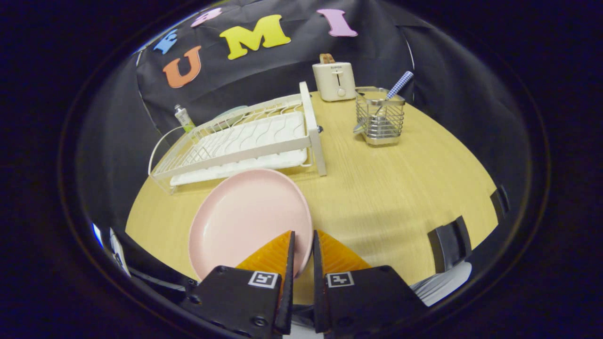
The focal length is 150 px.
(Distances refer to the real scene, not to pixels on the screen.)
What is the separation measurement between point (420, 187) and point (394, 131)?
0.119 meters

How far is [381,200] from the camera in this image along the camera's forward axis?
6.87 inches

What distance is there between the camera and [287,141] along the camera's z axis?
178 mm

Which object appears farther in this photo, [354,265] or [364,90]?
[364,90]

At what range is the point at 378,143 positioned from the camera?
244 millimetres

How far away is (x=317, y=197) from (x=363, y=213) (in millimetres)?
66

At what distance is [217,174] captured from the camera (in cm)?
25.2

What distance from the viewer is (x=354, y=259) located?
8.6 cm

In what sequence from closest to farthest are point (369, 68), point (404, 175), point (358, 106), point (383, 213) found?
point (383, 213) → point (404, 175) → point (358, 106) → point (369, 68)

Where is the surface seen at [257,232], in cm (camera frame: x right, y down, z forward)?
(-5.9, 8.4, 16.7)

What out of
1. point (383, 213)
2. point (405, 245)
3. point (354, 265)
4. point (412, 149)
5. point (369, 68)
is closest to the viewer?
point (354, 265)

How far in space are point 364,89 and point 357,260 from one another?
303 millimetres

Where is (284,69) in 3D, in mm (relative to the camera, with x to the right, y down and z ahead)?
(-107, -592, 578)

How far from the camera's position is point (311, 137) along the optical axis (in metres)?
0.179

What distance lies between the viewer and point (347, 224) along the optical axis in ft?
0.537

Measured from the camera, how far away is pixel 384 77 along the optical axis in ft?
1.961

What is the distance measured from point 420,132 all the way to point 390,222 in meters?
0.257

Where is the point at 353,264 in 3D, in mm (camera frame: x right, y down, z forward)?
(32, 70, 80)

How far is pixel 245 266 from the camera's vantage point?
7.5 cm

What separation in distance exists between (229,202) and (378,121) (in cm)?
27.6

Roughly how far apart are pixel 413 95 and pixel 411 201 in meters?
0.940

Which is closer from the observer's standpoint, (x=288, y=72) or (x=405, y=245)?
(x=405, y=245)

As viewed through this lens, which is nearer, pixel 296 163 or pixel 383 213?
pixel 383 213
